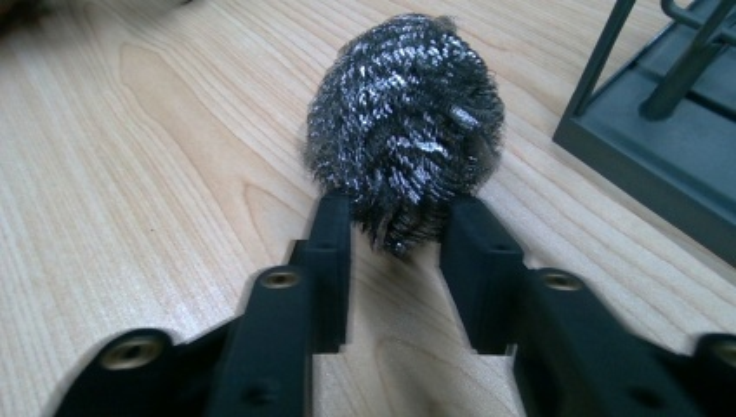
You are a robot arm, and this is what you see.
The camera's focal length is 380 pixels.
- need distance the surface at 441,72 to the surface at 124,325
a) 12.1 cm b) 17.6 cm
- a
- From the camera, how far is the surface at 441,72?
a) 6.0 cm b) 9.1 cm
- b
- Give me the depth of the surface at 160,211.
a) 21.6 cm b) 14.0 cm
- b
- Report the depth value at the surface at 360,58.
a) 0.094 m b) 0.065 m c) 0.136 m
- a
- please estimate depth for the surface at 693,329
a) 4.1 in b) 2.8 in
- a
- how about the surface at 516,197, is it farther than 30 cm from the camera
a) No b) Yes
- a
